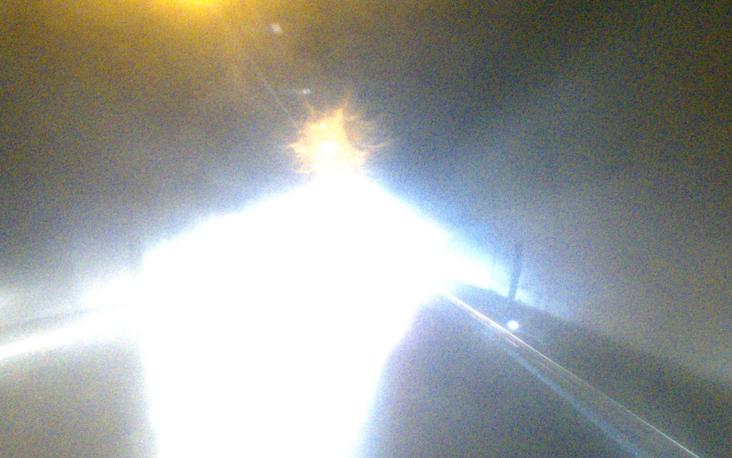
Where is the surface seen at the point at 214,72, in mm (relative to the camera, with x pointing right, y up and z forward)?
(-3154, 3111, 18292)

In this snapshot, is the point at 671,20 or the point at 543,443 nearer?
the point at 543,443

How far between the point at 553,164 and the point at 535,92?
1551 mm

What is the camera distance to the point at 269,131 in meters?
27.5

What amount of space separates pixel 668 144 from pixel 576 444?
214 inches

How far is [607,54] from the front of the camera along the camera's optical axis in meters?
12.6

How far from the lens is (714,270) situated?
9628 millimetres

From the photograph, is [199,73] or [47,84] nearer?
[47,84]

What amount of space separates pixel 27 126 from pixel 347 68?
6.20 meters

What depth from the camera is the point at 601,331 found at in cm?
1403

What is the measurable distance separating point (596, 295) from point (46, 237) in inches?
423

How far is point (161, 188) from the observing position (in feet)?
84.1

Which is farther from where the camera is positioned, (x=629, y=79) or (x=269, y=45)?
(x=269, y=45)

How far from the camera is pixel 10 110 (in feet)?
50.4

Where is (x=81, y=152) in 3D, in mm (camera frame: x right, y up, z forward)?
(-6222, 1591, 19267)

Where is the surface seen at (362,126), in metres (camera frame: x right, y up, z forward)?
(-0.10, 3.11, 27.67)

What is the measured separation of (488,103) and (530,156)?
5.58 ft

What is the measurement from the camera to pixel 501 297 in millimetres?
24727

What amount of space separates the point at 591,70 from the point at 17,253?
34.8 feet

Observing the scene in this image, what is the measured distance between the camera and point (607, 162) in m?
14.2

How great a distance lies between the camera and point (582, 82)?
14.5m

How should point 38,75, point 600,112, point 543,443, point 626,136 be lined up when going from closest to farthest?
point 543,443 → point 626,136 → point 600,112 → point 38,75

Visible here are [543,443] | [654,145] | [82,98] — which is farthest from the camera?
[82,98]
